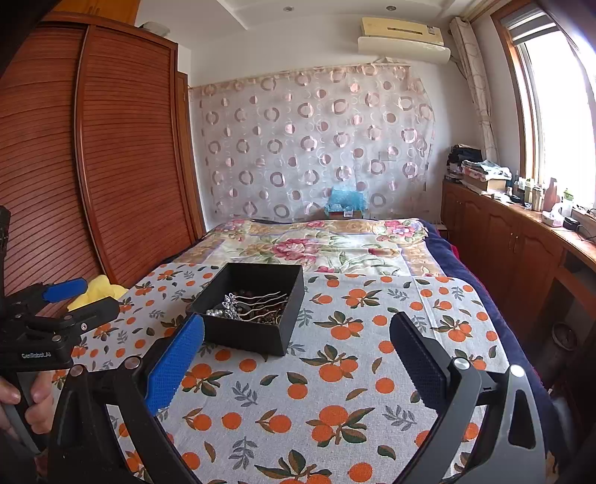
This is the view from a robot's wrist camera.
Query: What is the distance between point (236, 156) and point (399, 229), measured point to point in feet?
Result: 5.4
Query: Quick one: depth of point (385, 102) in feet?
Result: 5.4
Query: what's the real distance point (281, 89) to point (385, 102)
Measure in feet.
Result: 3.1
